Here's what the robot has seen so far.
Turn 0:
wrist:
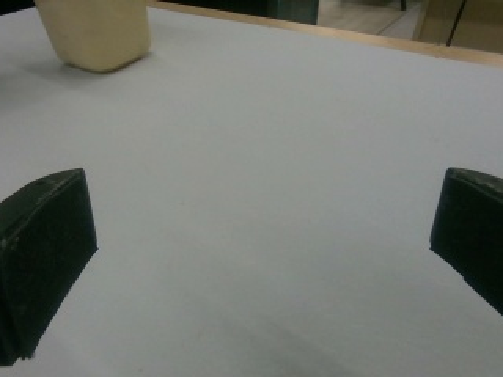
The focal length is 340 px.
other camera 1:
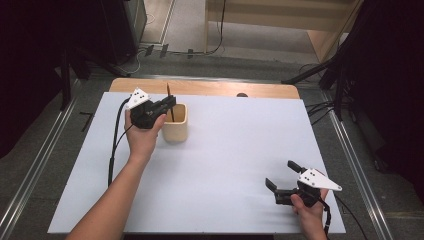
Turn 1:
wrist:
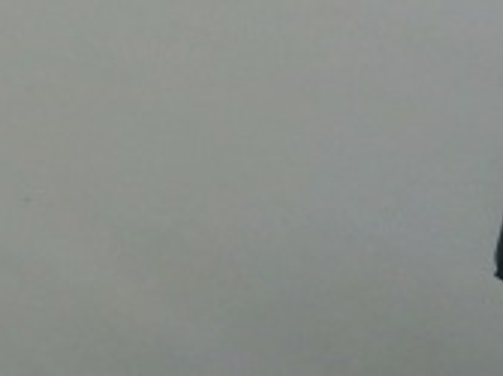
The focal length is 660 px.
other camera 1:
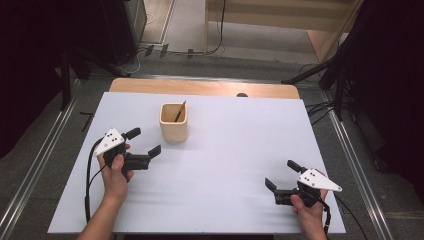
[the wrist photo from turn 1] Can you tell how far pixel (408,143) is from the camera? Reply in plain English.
23.2 cm or so.
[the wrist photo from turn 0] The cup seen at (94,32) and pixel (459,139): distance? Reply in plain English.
It's about 31.9 cm.
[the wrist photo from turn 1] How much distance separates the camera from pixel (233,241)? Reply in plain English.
It's roughly 19.2 cm from the lens.
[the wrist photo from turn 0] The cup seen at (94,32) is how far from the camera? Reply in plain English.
That's 31.0 cm.
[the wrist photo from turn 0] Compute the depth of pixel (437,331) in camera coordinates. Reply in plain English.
14.2 cm, roughly.
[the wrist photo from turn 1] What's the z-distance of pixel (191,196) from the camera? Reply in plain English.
Roughly 20.4 cm from the viewpoint.
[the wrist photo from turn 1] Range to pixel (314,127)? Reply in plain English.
Roughly 23.4 cm.
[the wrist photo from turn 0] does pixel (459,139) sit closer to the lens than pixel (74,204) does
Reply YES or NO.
NO
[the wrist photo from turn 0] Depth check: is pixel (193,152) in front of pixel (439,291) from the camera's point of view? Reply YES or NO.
NO
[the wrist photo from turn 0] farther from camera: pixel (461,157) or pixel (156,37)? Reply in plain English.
Pixel (156,37).
